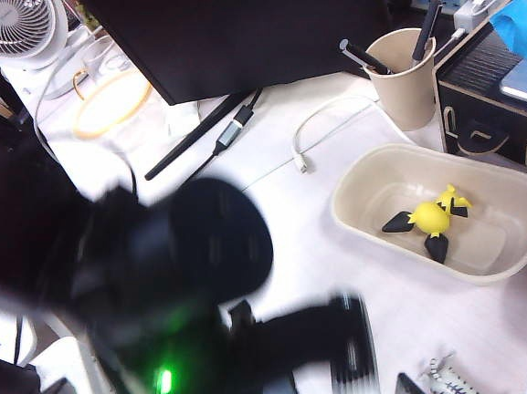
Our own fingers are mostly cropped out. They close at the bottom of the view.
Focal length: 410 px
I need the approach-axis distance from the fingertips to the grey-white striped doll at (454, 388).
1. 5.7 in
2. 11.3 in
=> 1
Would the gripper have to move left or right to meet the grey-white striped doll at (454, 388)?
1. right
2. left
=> 1
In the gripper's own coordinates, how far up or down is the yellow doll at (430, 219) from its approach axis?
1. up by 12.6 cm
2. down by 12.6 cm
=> 2
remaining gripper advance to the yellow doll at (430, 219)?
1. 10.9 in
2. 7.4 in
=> 1
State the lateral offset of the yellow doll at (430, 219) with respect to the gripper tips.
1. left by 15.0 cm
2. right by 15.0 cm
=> 2
